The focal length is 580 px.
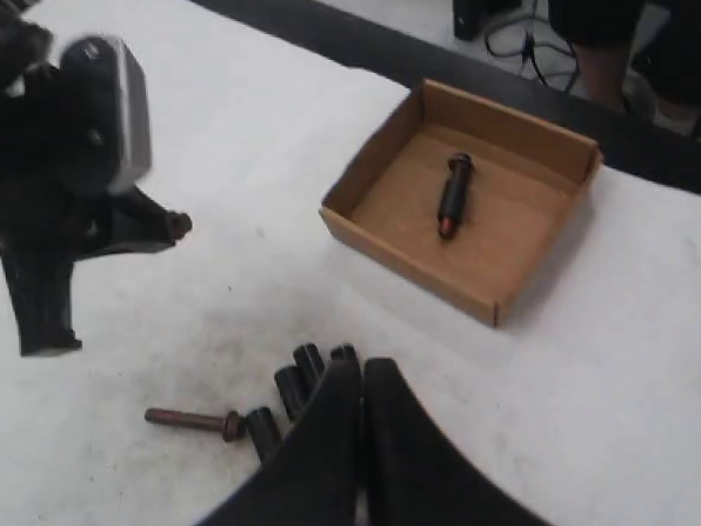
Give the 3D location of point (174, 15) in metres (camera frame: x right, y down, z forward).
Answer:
(-0.193, -0.271, 0.629)

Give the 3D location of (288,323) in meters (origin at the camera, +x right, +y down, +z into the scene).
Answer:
(-0.045, 0.044, 0.424)

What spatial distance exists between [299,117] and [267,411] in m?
0.27

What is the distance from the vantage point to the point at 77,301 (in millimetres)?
465

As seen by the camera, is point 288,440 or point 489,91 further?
point 489,91

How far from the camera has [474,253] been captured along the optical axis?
0.42m

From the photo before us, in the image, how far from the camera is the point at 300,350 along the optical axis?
15.57 inches

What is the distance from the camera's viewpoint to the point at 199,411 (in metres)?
0.40

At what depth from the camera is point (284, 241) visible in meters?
0.46

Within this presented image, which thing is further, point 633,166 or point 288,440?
point 633,166

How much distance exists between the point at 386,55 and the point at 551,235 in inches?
9.82

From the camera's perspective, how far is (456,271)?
0.42 m

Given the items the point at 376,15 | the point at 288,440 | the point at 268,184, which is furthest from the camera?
the point at 376,15

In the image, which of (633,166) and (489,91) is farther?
(489,91)

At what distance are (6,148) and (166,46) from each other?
1.425 feet

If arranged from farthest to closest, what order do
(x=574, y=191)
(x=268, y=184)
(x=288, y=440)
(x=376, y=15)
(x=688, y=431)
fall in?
1. (x=376, y=15)
2. (x=268, y=184)
3. (x=574, y=191)
4. (x=688, y=431)
5. (x=288, y=440)

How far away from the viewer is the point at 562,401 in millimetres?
365

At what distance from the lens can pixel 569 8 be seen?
0.92 m

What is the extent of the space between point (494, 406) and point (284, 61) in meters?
0.38

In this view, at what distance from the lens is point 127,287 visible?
46.3 centimetres

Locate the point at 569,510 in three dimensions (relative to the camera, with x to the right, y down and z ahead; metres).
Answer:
(0.125, 0.140, 0.336)

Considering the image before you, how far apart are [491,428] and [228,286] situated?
0.712ft

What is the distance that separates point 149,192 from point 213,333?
156mm
